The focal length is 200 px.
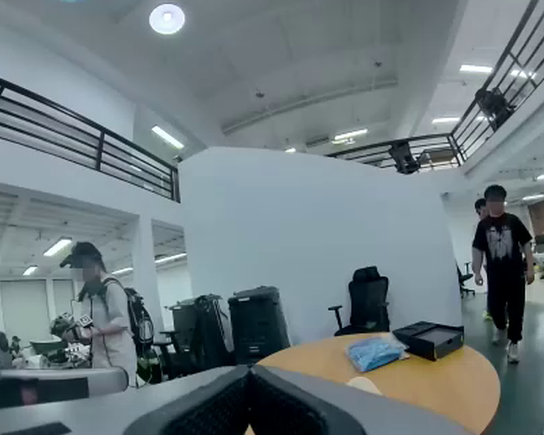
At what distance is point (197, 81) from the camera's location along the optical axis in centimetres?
433.7

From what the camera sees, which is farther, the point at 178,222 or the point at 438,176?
the point at 438,176

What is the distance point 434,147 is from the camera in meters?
4.34

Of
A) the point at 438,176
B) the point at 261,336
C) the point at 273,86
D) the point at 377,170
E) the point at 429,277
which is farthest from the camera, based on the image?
the point at 273,86

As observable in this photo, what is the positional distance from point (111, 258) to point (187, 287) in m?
2.04

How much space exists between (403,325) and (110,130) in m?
4.80

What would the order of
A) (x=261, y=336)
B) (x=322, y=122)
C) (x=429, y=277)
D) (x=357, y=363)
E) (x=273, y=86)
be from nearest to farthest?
(x=357, y=363)
(x=261, y=336)
(x=429, y=277)
(x=273, y=86)
(x=322, y=122)

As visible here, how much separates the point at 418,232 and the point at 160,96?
4900mm

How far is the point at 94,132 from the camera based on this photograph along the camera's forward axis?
2.21 meters

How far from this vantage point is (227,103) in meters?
5.18

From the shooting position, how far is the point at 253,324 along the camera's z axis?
1899 mm

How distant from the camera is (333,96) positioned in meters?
5.42

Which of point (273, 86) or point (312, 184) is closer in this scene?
point (312, 184)

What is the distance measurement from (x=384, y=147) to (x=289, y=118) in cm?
286.2

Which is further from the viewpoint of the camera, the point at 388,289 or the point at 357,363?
the point at 388,289

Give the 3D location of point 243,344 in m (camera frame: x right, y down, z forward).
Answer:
(-0.292, 1.327, 1.856)

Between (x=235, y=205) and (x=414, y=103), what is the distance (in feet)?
20.05

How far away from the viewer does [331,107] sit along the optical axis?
5.87m

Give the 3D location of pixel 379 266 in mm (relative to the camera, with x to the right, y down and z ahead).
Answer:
(1386, 581, 2430)

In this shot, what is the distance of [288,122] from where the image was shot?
20.472ft

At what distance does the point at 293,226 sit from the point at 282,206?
12.77 inches

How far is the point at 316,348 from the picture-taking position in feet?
3.08

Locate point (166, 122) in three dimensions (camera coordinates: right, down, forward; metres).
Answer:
(-2.273, -2.186, 4.171)
